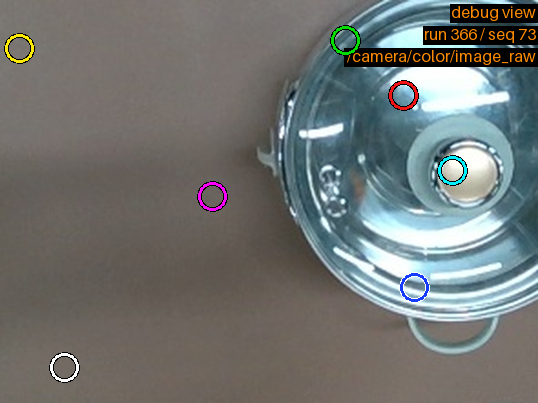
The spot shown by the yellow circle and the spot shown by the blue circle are 39.8 cm apart.
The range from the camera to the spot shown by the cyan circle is 44.5 cm.
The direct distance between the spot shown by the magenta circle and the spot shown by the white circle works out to 22.3 cm.
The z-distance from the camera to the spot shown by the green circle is 49.8 cm.
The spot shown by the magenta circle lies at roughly 64.6 cm from the camera.
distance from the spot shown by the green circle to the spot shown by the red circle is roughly 10.0 cm
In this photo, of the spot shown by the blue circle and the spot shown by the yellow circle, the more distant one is the spot shown by the yellow circle.
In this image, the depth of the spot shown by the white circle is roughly 69.8 cm.
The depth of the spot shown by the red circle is 57.6 cm.
